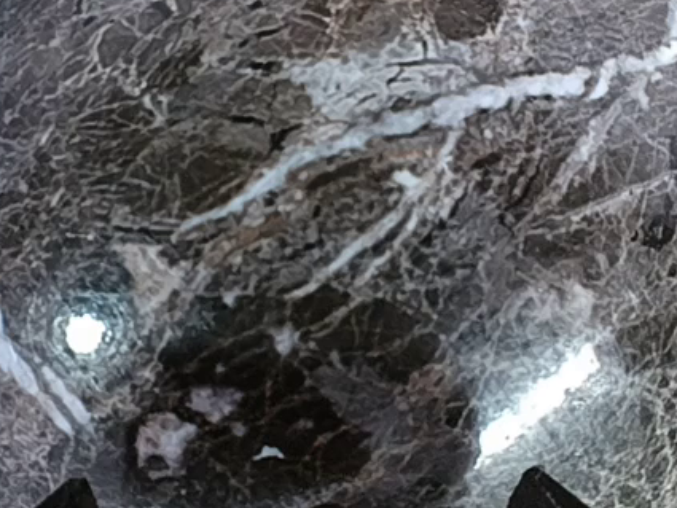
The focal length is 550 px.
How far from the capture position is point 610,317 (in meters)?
0.114

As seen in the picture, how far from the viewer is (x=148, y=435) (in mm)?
107

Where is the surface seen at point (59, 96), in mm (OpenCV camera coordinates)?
(-57, -32, 99)

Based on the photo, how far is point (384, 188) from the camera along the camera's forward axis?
106 mm

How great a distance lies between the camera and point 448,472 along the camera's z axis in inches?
4.48

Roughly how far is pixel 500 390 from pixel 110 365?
83 millimetres

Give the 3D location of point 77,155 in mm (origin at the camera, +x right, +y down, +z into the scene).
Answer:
(-53, -20, 100)

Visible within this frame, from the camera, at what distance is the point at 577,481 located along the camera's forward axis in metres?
0.117

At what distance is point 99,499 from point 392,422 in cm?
6.8

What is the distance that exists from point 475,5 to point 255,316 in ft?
0.258

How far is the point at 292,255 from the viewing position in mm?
106

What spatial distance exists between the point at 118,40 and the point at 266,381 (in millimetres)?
76

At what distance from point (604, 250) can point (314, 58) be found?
7.5 cm

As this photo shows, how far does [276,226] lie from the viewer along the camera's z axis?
4.15 inches

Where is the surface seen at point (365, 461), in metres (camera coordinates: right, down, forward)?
(0.006, 0.044, 0.112)

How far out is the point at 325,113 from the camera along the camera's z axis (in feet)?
0.341

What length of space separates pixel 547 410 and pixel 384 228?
0.184ft

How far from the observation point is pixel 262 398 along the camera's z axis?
108 millimetres
